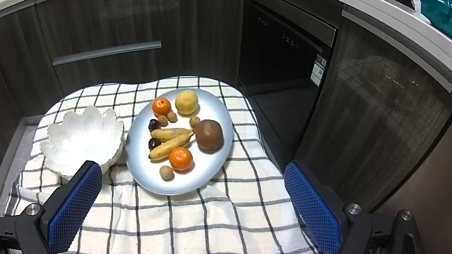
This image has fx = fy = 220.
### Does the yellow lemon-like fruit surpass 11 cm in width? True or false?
false

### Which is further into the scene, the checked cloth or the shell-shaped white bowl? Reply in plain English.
The shell-shaped white bowl sits farther back.

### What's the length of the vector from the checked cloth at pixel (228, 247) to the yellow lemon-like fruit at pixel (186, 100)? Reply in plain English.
My estimate is 33.4 cm.

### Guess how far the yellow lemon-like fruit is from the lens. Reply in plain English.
Around 51.9 cm.

